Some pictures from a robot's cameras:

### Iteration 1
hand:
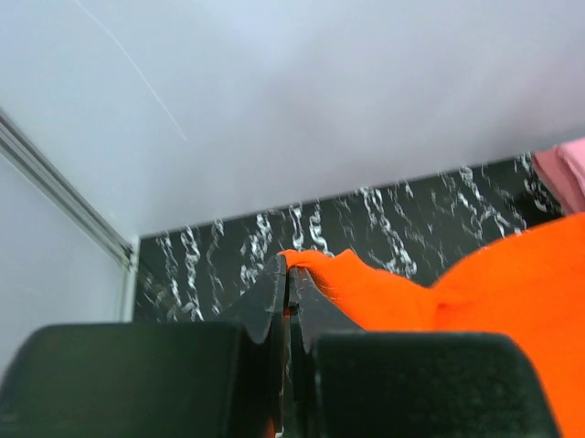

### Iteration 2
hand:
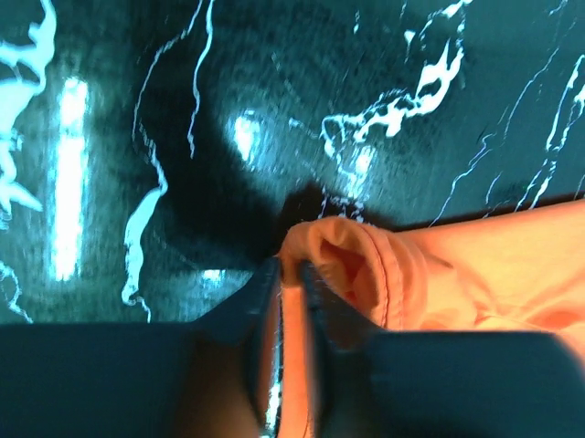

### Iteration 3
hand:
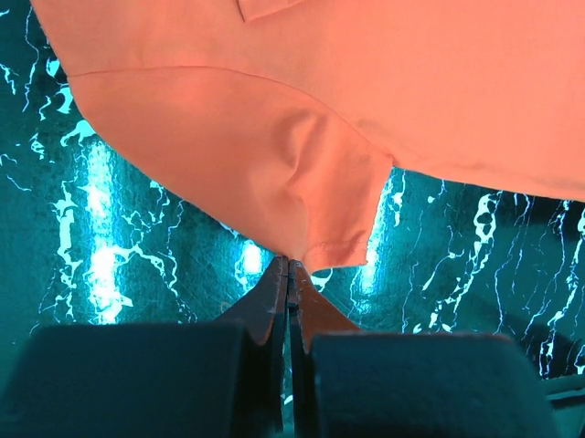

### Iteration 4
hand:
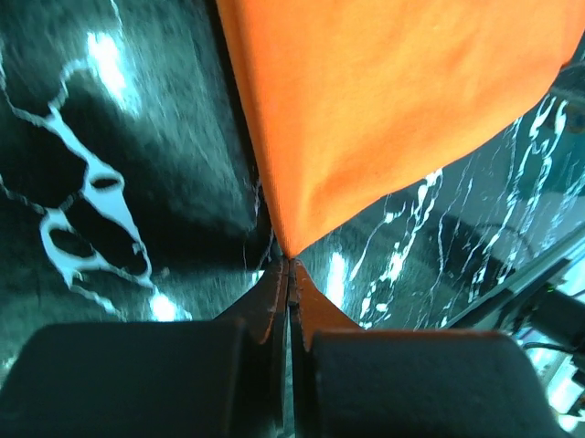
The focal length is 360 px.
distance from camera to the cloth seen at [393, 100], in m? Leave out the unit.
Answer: 0.144
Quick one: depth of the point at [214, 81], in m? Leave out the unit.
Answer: 0.103
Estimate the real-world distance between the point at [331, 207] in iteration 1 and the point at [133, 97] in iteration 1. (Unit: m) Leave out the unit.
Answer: 0.424
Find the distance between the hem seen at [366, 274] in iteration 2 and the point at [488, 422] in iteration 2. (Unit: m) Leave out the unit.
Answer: 0.109
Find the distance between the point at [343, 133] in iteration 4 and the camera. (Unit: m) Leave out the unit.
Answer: 0.136
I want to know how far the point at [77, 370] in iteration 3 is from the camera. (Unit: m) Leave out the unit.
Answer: 0.031
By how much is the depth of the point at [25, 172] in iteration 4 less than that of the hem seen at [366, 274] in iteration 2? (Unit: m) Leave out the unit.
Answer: 0.052
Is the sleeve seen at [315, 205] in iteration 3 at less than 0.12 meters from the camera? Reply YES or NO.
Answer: NO
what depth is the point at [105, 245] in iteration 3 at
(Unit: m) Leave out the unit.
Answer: 0.220
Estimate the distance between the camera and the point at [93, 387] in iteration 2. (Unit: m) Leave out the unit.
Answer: 0.030
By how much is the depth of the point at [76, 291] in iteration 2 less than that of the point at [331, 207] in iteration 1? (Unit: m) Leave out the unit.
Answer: 0.628
